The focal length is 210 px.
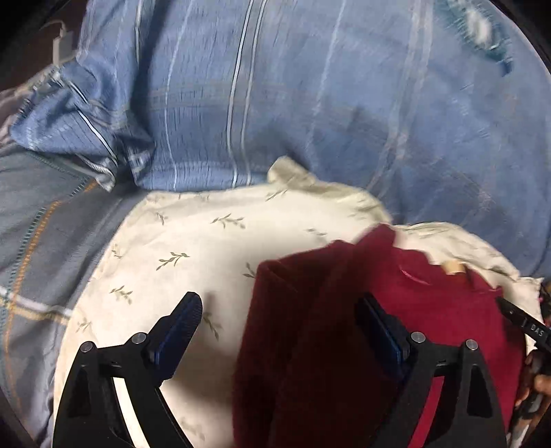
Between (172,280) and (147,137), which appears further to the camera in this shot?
(147,137)

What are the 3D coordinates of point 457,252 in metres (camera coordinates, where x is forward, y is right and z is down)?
(0.180, 0.209, 0.021)

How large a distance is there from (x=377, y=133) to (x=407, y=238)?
0.104 meters

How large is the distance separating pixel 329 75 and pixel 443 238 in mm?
206

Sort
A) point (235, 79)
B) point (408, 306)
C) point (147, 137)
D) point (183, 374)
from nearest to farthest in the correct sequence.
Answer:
1. point (183, 374)
2. point (408, 306)
3. point (235, 79)
4. point (147, 137)

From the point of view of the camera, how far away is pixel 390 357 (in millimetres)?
65

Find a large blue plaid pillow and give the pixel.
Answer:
(310, 103)

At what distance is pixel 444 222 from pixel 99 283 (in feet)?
1.148

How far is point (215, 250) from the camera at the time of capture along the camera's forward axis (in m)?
0.143

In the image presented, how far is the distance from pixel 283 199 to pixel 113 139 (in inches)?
6.97

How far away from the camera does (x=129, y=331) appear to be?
102mm

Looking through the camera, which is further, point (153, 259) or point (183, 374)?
point (153, 259)

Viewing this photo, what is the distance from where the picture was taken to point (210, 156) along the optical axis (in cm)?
19.4

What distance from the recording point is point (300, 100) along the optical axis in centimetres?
14.5

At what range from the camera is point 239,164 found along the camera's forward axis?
0.633ft

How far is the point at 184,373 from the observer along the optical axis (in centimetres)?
9.5

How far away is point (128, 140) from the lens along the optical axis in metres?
0.157

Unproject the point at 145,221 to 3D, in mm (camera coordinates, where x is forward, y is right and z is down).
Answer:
(165, -120, -12)

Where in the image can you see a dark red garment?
(448,310)
